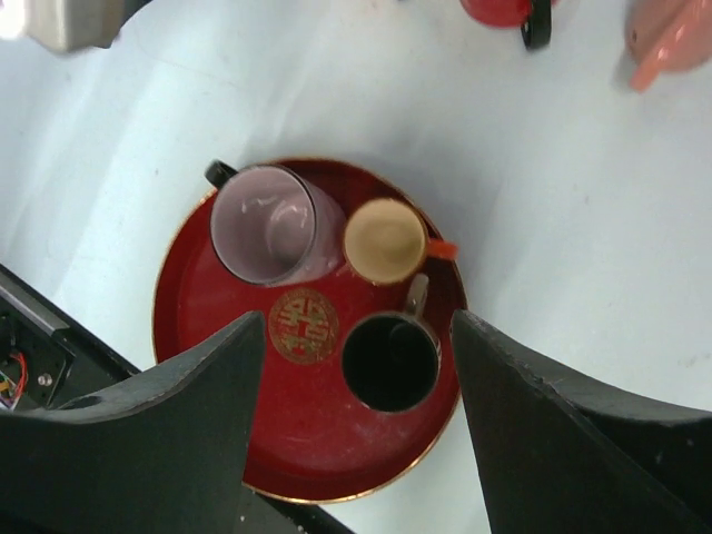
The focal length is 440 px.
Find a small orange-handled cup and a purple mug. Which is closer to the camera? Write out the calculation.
Small orange-handled cup: at (389, 245), depth ≈ 33.2 cm
Purple mug: at (275, 225), depth ≈ 39.9 cm
Compare the depths: 33.2 < 39.9
Closer to the camera: small orange-handled cup
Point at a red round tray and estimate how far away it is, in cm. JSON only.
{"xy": [323, 447], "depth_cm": 38.9}
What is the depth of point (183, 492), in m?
0.08
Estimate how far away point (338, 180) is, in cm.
38.6
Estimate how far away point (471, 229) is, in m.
0.36
